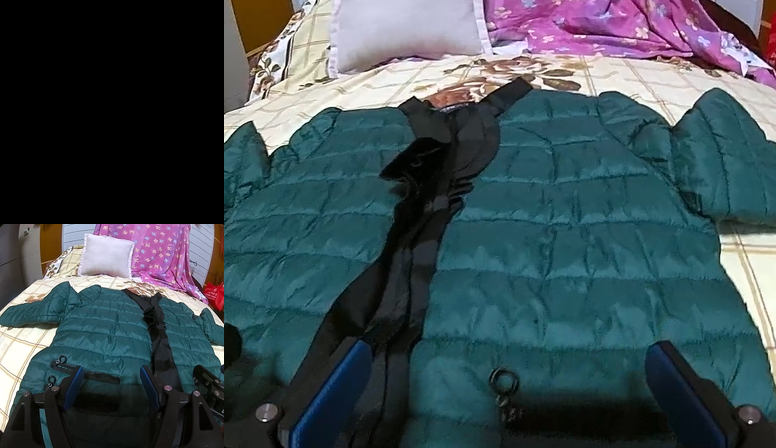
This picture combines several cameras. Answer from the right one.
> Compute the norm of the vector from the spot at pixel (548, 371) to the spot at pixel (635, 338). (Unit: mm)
About 50 mm apart.
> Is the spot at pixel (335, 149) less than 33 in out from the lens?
yes
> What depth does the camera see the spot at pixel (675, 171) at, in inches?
Close to 9.4 in.
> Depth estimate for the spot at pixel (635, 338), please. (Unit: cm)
Roughly 15.5 cm.
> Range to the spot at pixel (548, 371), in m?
Looks like 0.147 m.
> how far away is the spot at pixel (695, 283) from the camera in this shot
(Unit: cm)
About 17.7 cm.
